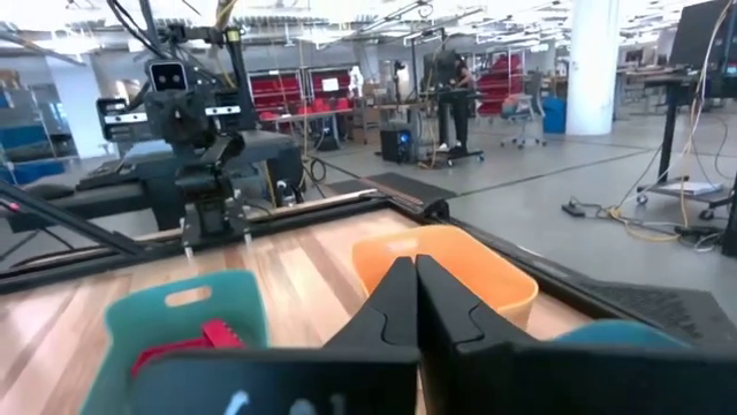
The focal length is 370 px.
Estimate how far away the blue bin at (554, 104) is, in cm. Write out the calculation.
True span ≈ 51.4 cm
Edges: (554, 98), (554, 133)
Apparent span = 133 − 98 = 35 px
Depth = focal length × true span / apparent span = 370 × 51.4 / 35 = 543.4 cm
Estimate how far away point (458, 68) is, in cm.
469.9
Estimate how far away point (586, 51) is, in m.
5.041
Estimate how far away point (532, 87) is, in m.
5.470
